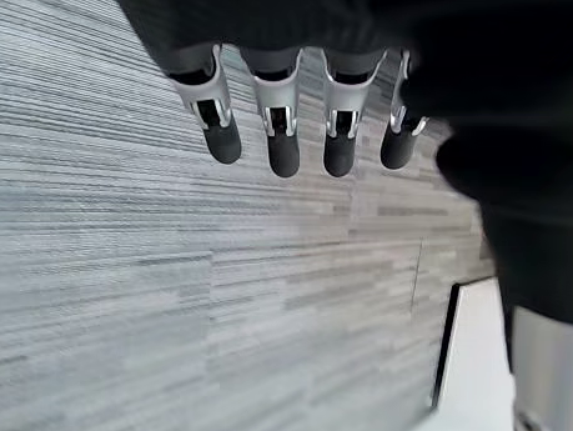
Distance of the point at (443, 242) from the lens?
(1) 0.67 m
(2) 1.33 m
(2)
Give me the direct distance from the point at (428, 386) to the point at (350, 245).
(1) 0.79 m
(2) 0.37 m
(1)
How far is the point at (441, 295) from where the picture was taken?
(1) 0.79 m
(2) 4.17 m
(3) 2.40 m
(4) 1.38 m
(4)
In this image, which is closer: the point at (102, 35) or the point at (350, 245)?
(1) the point at (350, 245)
(2) the point at (102, 35)
(2)
Camera-to-point at (470, 297) range?
(1) 2.95 m
(2) 1.42 m
(3) 0.33 m
(4) 0.68 m
(2)
Say the depth of the point at (410, 385).
(1) 0.45 m
(2) 0.26 m
(3) 1.33 m
(4) 0.77 m
(3)
